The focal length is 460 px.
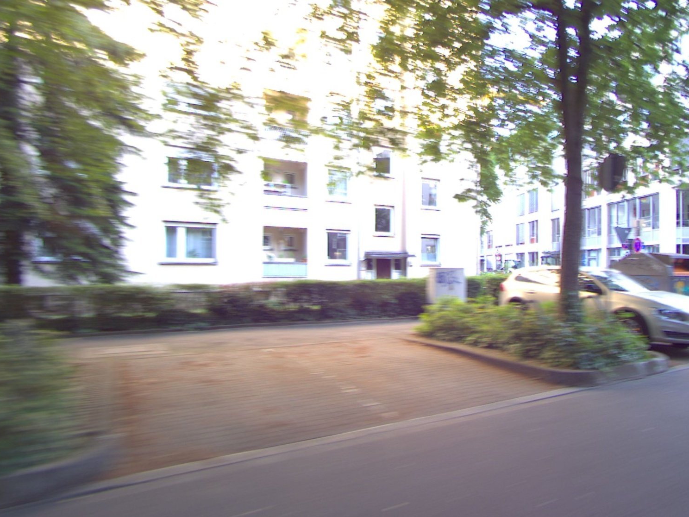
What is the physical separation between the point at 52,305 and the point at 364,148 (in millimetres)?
6865

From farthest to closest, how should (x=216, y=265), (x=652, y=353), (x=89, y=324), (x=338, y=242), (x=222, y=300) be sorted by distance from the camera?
(x=338, y=242), (x=216, y=265), (x=222, y=300), (x=89, y=324), (x=652, y=353)

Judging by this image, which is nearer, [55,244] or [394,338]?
[394,338]

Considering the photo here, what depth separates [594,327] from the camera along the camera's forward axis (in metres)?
6.93

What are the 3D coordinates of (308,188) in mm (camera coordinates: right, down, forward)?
(-1556, -2946, 20240)

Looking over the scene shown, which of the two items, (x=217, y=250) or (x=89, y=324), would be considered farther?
(x=217, y=250)

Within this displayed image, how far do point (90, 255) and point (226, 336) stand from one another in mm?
5431

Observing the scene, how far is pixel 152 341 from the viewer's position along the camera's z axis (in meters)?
8.63

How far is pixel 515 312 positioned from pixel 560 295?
750mm

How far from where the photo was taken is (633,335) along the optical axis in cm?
709

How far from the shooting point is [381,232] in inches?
873

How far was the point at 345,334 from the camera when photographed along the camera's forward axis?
944 cm

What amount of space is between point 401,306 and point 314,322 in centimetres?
291

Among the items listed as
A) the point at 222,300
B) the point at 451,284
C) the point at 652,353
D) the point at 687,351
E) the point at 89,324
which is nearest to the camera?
the point at 652,353

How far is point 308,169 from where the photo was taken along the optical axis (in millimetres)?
20262

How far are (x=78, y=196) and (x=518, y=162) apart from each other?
11.5m

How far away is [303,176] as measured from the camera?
70.0 ft

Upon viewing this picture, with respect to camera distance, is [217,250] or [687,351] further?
[217,250]

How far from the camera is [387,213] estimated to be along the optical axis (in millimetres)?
24189

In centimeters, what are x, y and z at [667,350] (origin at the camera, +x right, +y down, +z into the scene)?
(580, 159, 773)

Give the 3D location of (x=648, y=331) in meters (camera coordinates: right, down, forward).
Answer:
(5.29, 1.21, 7.52)

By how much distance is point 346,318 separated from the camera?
38.4 feet

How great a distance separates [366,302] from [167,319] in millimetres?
4889
